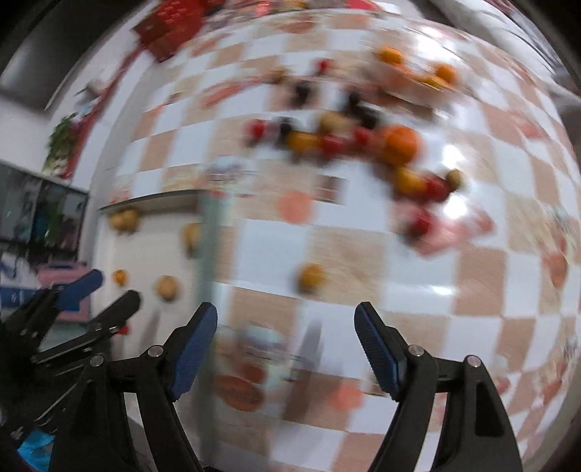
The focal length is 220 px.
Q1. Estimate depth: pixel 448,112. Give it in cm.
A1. Estimated at 16.3 cm.

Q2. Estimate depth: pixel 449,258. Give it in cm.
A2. Estimated at 15.3 cm.

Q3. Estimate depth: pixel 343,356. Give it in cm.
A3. Estimated at 16.7 cm.

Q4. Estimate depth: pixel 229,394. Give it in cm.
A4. Estimated at 18.9 cm.

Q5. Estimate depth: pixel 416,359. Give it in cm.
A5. Estimated at 6.6 cm.

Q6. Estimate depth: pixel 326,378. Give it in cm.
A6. Estimated at 16.8 cm.

